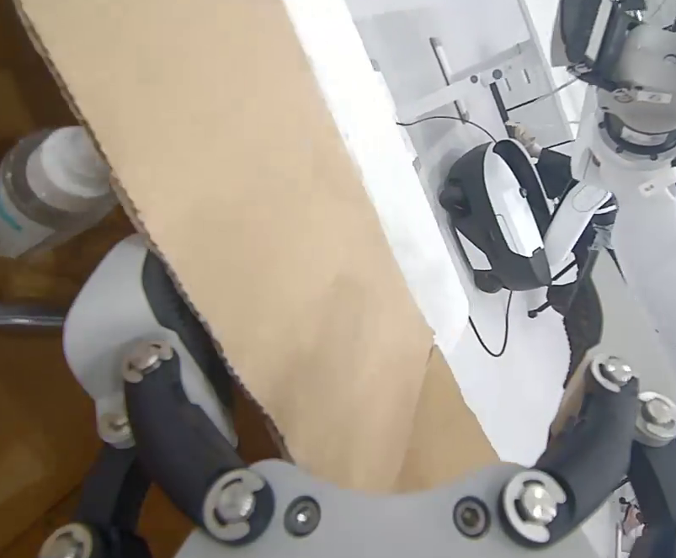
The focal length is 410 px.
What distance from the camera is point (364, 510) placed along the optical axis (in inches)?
2.54

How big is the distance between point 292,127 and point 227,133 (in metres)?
0.032

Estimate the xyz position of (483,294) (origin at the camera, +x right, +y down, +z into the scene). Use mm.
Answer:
(754, 85, 2031)

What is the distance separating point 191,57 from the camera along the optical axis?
0.417 ft

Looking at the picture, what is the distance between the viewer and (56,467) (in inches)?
9.05

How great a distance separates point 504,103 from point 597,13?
2.899 meters

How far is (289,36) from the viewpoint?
6.37 inches

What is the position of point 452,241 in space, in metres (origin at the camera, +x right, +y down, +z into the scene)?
(0.540, -0.177, 1.844)

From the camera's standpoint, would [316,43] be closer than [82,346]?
No

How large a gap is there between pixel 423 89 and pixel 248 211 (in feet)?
6.564

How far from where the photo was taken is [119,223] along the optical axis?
0.256 metres

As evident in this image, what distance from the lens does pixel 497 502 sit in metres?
0.064

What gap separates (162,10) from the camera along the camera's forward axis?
0.394ft

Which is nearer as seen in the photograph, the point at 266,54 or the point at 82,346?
the point at 82,346

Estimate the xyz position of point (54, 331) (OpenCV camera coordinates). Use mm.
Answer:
(-151, 27, 232)

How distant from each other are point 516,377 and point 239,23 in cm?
234.3

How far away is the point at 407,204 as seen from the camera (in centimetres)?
51.6

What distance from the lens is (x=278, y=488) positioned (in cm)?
6.7

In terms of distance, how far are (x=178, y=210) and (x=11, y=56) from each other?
18.4 cm

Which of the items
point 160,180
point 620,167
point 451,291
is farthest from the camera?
point 451,291

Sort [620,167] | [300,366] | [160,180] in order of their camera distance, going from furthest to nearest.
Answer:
1. [620,167]
2. [300,366]
3. [160,180]
